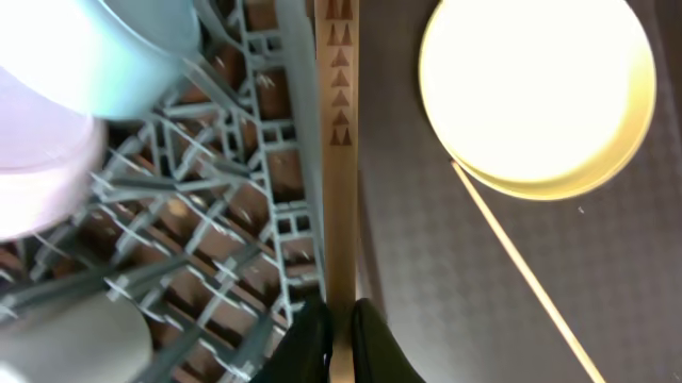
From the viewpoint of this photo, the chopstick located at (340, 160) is 2.9 in away.
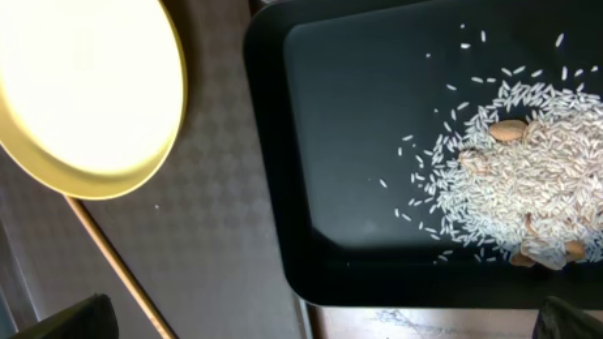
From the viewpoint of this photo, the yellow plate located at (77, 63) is 12.7 in away.
